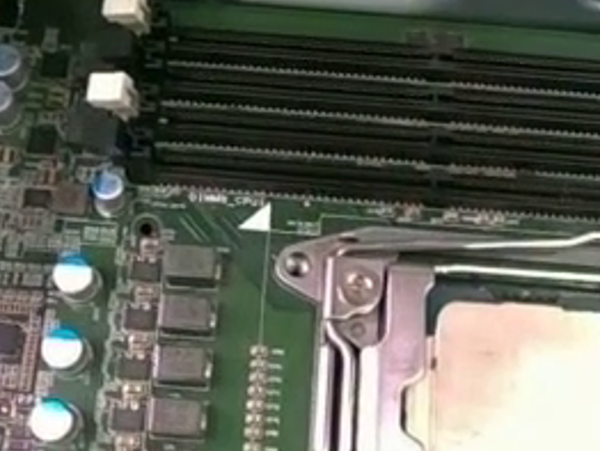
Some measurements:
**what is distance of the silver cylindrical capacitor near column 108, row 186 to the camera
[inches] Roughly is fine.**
7 inches

